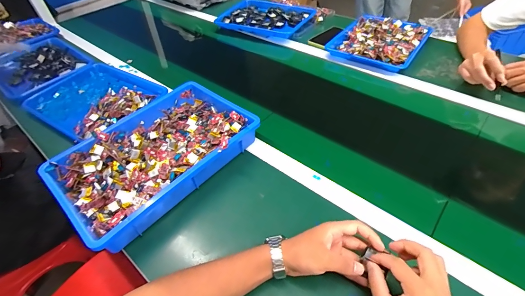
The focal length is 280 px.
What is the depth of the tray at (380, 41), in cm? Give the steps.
Endpoints: (325, 48), (431, 28)
Actual size ≈ 34.8 cm
Size in pixels = √((431 - 325)² + (48 - 28)²) = 108 px
Distance from the camera = focal length × actual size / size in pixels = 280 × 34.8 / 108 = 90.2 cm
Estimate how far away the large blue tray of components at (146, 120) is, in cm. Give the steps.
Endpoints: (75, 230), (252, 113)
Actual size ≈ 43.5 cm
Size in pixels = √((252 - 75)² + (230 - 113)²) = 212 px
Distance from the camera = focal length × actual size / size in pixels = 280 × 43.5 / 212 = 57.5 cm
